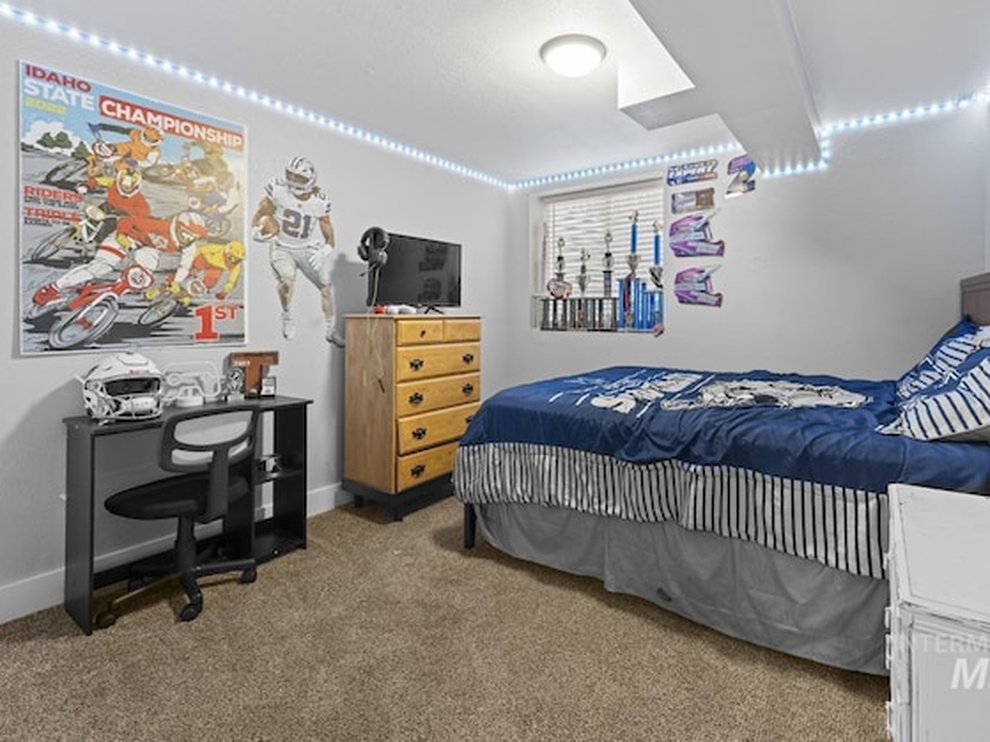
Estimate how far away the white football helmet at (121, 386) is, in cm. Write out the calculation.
Endpoints: (78, 380), (164, 380)
Actual span ≈ 35.4 cm
Span in the image = 164 - 78 = 86 px
Focal length ≈ 530 px
Distance from the camera = focal length × actual span / span in the image = 530 × 35.4 / 86 = 218.2 cm
